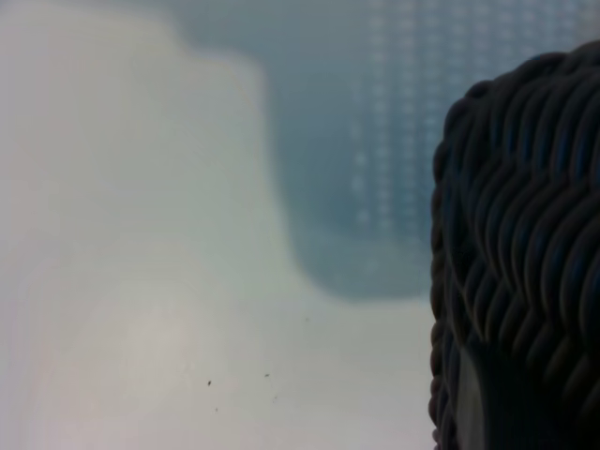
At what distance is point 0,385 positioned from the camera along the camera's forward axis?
0.537 ft

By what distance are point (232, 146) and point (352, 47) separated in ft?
0.168

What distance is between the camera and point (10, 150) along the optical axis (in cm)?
14.3

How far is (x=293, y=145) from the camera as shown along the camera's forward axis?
0.542 ft

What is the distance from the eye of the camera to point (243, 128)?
155 millimetres

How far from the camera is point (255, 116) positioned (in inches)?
6.10

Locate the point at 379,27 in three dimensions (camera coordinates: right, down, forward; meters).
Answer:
(0.024, -0.060, 0.159)

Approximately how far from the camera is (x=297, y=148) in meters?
0.166

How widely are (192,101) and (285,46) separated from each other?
0.034m

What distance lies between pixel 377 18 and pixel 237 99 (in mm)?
53

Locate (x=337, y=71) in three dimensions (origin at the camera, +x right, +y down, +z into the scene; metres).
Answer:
(0.011, -0.047, 0.161)

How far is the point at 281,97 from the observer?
6.24 inches

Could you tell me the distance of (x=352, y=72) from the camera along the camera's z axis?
16.2 centimetres

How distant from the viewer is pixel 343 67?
161 mm

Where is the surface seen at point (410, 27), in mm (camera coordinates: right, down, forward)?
(35, -62, 162)
